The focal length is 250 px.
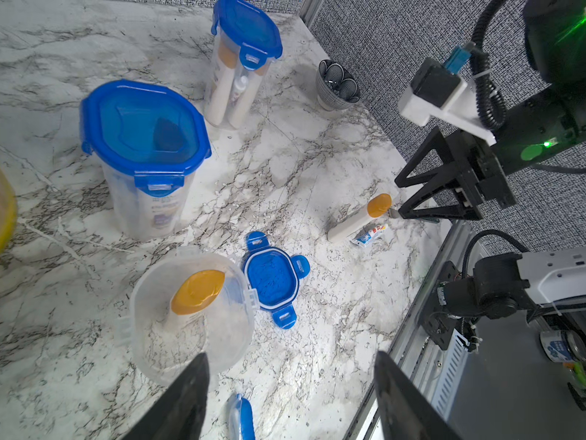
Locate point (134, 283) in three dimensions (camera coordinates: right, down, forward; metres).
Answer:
(-0.170, 0.064, 0.257)

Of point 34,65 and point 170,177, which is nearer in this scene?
point 170,177

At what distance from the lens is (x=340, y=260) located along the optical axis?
41.8cm

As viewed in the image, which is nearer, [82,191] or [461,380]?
[82,191]

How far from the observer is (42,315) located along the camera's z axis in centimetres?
21.3

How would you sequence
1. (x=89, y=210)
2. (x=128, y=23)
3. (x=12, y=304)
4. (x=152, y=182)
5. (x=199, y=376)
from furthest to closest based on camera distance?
(x=128, y=23), (x=89, y=210), (x=12, y=304), (x=152, y=182), (x=199, y=376)

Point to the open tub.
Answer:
[133, 316]

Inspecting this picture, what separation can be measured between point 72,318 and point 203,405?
0.709ft

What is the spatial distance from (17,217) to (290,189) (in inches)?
12.94

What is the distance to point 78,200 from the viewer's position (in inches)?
10.28

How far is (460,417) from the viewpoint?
16.13 inches

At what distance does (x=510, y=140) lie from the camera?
0.773ft

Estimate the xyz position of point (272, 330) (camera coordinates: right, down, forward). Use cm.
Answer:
(-2.6, 13.4, 31.4)

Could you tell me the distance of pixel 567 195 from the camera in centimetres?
55.9

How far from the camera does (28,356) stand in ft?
0.654

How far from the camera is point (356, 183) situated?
52.6 cm

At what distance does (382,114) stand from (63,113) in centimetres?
71.9

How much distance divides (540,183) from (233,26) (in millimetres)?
713
